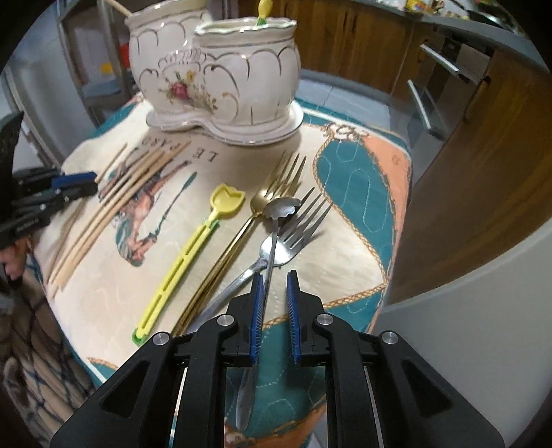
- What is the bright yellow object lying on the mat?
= It is a yellow plastic spoon.
- Say the depth of the yellow plastic spoon at <193, 248>. In inches, please. Leave out the unit.
= 5.4
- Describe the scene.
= Various utensils and thin wooden sticks lie on a patterned cloth in front of a decorated ceramic holder. Black gripper fingers reach in from the bottom and the left. Wooden cabinets stand in the background.
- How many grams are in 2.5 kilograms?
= There are 2,500 grams in 2.5 kilograms.
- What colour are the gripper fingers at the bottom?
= Black
- Along the viewing direction, how far away is pixel <295, 225>, in inches? Leave out the unit.
= 6.1
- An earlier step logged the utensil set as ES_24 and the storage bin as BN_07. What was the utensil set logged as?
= ES_24
